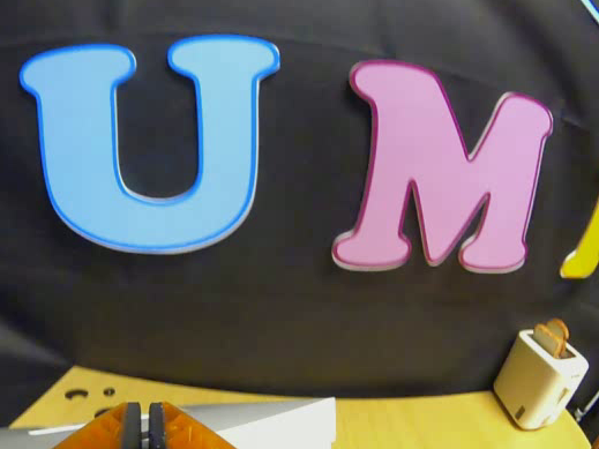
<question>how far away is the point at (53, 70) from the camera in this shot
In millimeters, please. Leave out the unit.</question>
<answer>361</answer>
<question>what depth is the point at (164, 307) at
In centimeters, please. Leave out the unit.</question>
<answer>51.9</answer>
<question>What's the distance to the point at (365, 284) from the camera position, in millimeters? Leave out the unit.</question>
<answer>534</answer>
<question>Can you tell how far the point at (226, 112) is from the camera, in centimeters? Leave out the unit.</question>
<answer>41.8</answer>
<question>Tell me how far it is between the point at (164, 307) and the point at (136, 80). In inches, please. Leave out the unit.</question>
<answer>14.7</answer>
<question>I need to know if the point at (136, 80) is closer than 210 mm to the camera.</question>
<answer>no</answer>
